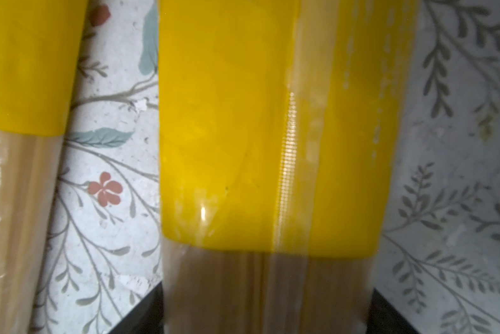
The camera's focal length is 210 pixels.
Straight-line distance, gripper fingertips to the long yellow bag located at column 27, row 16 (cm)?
12.5
